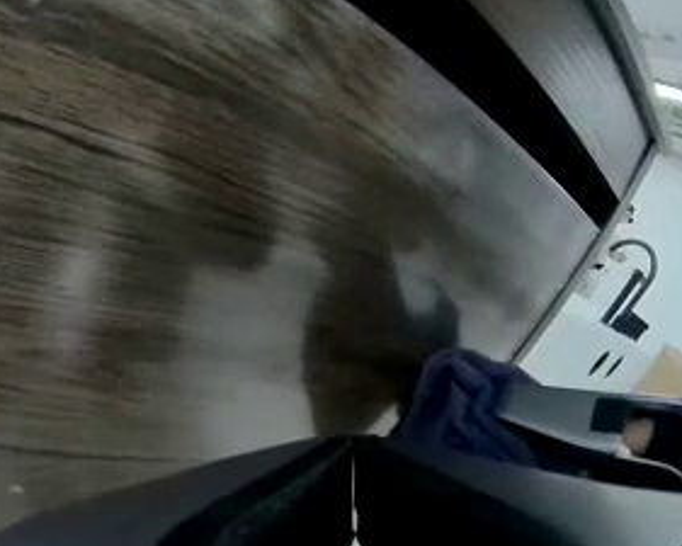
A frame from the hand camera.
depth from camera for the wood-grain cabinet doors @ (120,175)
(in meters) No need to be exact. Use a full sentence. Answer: The wood-grain cabinet doors @ (120,175) has a depth from the camera of 0.09 m.
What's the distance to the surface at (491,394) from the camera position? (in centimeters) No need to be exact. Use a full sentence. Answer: The estimated depth of the surface at (491,394) from the camera is 19 cm.
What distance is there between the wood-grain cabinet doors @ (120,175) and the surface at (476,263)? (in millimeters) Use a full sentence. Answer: Measured point to point, the wood-grain cabinet doors @ (120,175) and the surface at (476,263) are 156 mm apart.
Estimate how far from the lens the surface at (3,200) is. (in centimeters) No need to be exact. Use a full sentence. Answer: Measured from the camera, the surface at (3,200) is 8 cm away.
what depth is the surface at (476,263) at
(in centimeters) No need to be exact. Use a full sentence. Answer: The range from the camera to the surface at (476,263) is 18 cm.
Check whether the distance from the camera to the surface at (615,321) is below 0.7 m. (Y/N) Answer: N.
